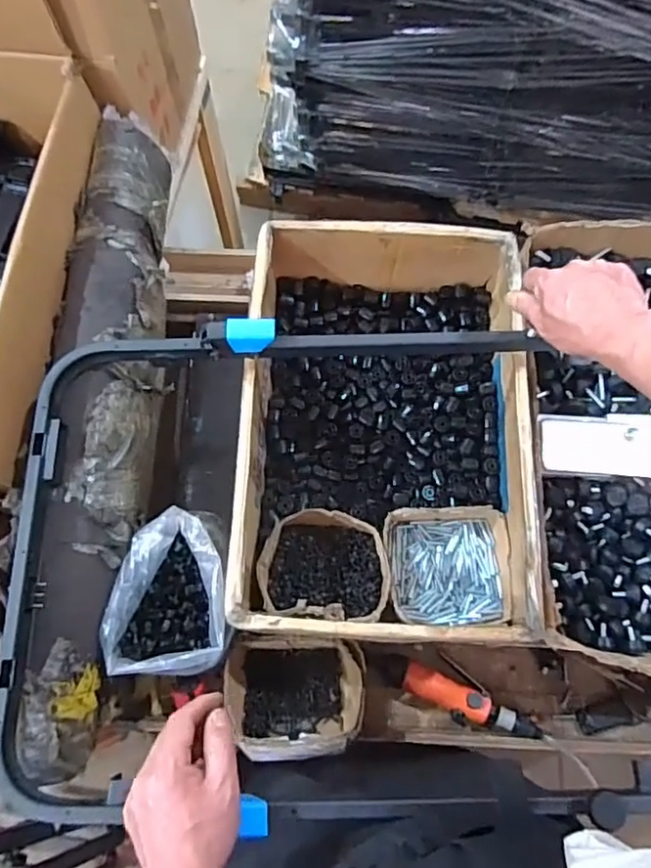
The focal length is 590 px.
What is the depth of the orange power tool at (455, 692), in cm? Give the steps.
Opposite edges: (373, 662), (540, 739)
True size across the line of sight ≈ 24.7 cm
Size in pixels = √((540 − 373)² + (739 − 662)²) = 184 px
Depth = focal length × true size / size in pixels = 590 × 24.7 / 184 = 79.2 cm
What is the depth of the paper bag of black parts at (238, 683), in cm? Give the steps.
Opposite edges: (223, 695), (365, 695)
True size across the line of sight ≈ 18.2 cm
Size in pixels = 365 − 223 = 142 px
Depth = focal length × true size / size in pixels = 590 × 18.2 / 142 = 75.6 cm
